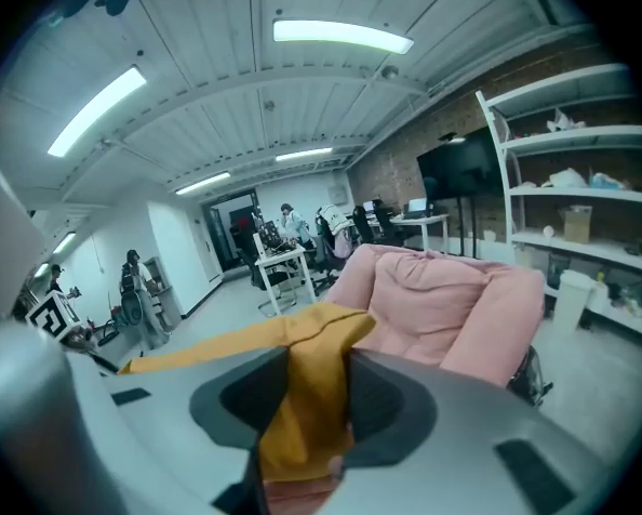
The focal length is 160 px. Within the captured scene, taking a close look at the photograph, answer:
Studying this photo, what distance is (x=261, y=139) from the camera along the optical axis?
8.639ft

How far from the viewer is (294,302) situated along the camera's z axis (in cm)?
224.7

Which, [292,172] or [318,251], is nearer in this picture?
[318,251]

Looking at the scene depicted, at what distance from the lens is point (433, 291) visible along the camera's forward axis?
362 millimetres

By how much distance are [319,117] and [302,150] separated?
752mm

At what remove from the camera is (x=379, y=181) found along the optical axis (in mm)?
3725

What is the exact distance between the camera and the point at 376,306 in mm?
559

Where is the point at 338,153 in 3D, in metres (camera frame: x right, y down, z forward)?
(0.487, -2.801, 3.997)

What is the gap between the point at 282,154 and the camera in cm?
305.0

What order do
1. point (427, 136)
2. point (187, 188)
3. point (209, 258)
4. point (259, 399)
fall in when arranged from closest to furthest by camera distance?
1. point (259, 399)
2. point (427, 136)
3. point (187, 188)
4. point (209, 258)

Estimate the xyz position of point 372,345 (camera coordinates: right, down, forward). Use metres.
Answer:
(0.183, 0.309, 0.519)

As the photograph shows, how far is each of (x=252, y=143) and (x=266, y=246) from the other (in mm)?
2273

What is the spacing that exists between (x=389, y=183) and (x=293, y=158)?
2.454m

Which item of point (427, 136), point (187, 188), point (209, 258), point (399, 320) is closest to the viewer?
point (399, 320)

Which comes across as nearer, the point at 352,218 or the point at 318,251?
the point at 318,251

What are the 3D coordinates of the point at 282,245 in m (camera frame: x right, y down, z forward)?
(-0.442, -0.145, 1.856)

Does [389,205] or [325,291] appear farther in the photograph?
[389,205]

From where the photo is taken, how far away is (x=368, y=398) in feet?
0.199

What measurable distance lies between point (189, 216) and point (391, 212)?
4.964 meters

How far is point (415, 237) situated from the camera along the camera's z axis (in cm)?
308.0

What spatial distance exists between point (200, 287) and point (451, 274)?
14.426 feet

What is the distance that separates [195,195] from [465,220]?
5.964 metres

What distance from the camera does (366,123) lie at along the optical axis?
2.876 meters
